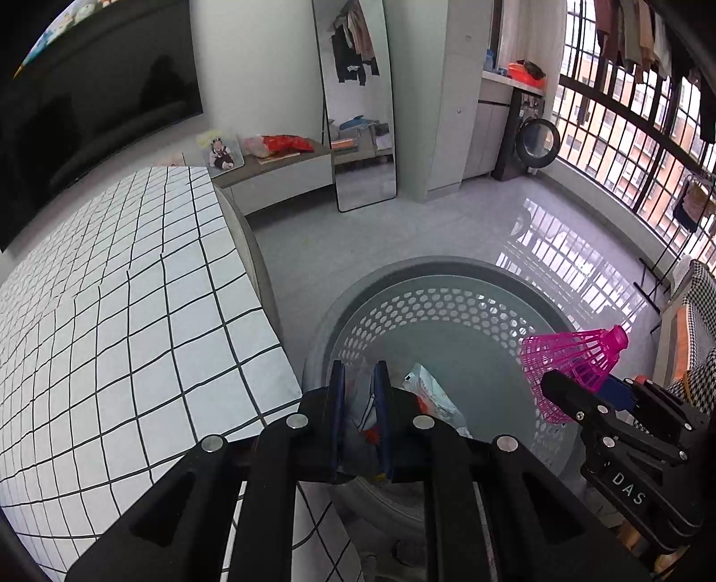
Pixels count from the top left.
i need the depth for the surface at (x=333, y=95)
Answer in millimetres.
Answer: 1093 millimetres.
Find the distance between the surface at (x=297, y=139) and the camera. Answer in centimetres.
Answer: 119.8 centimetres.
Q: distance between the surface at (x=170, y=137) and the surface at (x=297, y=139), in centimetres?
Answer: 65.6 centimetres.
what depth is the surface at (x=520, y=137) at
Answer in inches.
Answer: 63.6 inches.
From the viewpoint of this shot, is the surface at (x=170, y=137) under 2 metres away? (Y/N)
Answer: Y.
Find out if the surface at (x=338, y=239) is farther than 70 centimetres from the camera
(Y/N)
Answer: Y.
